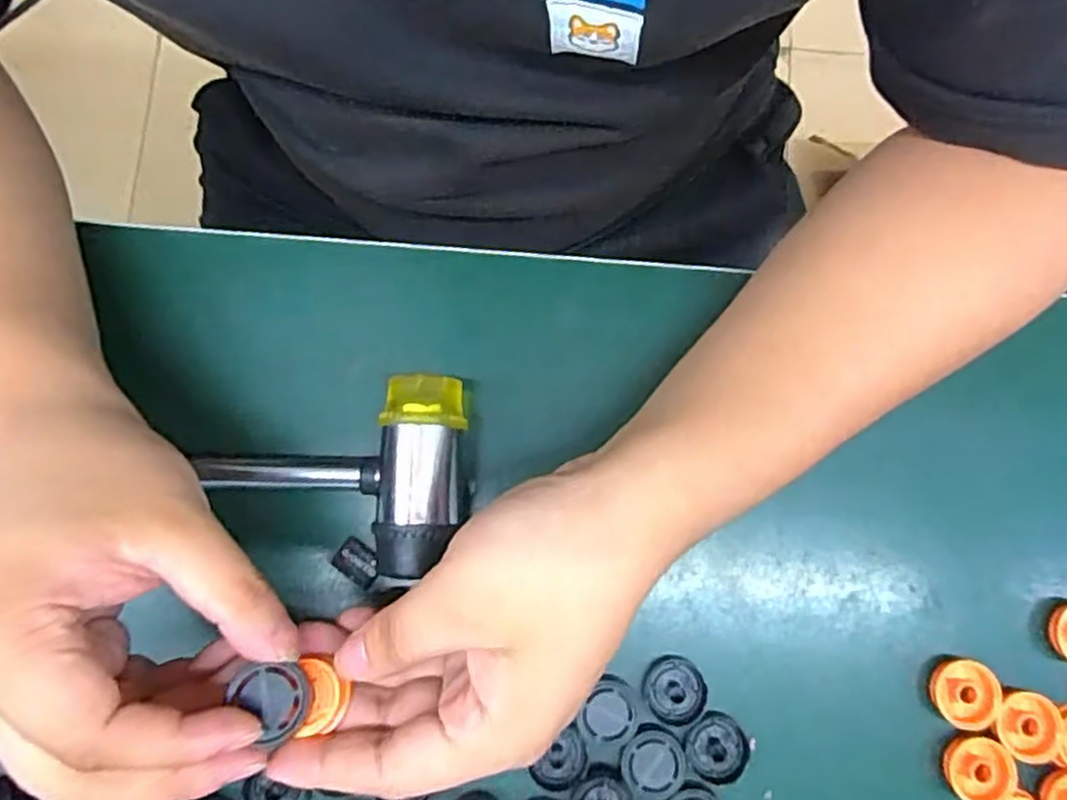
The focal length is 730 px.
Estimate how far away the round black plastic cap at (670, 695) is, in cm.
29.4
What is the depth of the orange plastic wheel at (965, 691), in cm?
29.6
